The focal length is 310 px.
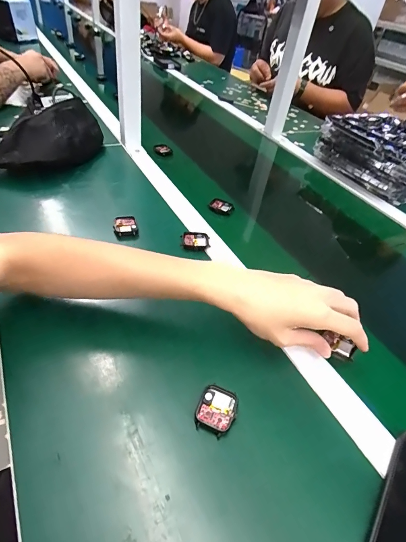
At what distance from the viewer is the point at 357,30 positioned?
43.55 inches

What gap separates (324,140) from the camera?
81.1cm

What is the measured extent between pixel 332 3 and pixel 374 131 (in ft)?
2.170

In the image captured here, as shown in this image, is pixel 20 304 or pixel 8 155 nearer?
pixel 20 304

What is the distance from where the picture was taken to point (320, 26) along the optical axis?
1136mm

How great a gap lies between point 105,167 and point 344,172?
1.908ft

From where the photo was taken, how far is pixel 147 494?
269 millimetres

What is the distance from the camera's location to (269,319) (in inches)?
13.05

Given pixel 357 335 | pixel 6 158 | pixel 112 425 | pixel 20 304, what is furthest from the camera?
pixel 6 158

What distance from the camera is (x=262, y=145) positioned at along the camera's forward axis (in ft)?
3.250

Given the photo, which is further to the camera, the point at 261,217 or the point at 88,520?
the point at 261,217

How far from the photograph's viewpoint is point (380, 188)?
725mm

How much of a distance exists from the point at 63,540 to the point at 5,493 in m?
0.207

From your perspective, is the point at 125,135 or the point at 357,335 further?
the point at 125,135

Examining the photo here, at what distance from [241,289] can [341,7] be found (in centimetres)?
131.4

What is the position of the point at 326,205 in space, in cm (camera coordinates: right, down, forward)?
(34.7, -18.4, 88.3)

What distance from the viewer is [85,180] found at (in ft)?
2.078

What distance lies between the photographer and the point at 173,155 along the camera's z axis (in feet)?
2.421

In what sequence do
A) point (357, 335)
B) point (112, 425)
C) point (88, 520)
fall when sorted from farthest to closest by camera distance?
point (357, 335)
point (112, 425)
point (88, 520)

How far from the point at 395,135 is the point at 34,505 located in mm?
918

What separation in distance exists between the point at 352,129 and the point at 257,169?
31.2 cm

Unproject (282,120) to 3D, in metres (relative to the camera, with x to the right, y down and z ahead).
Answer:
(0.226, -0.429, 0.897)

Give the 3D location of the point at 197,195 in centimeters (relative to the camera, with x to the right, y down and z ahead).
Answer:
(-1.3, -19.1, 79.7)
